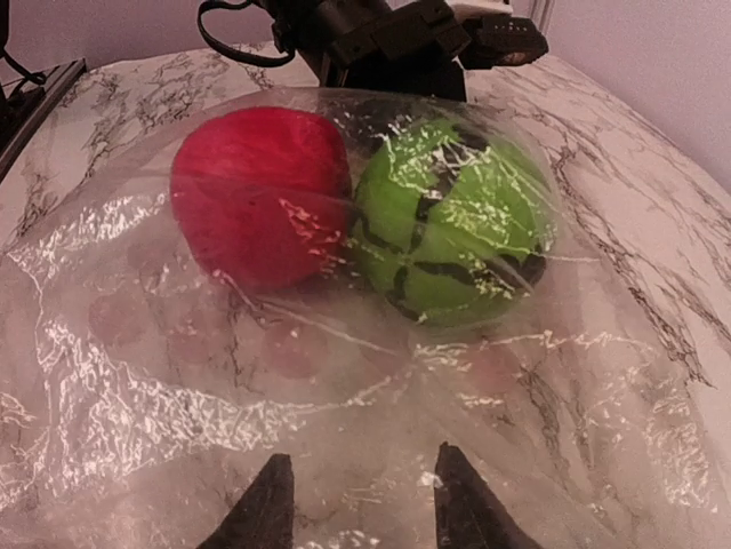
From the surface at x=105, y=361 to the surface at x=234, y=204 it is 8.9 centimetres.
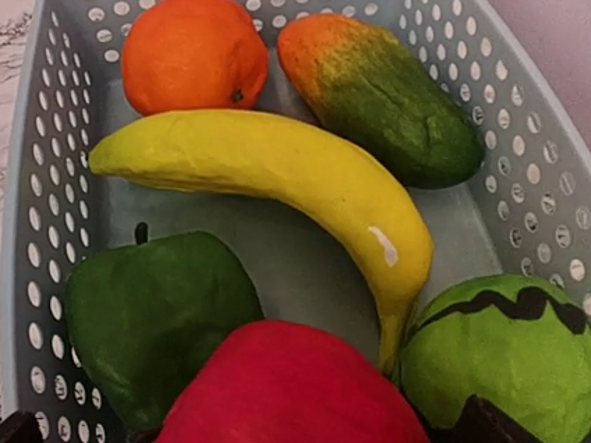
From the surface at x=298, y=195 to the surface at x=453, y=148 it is 7.9 centimetres.
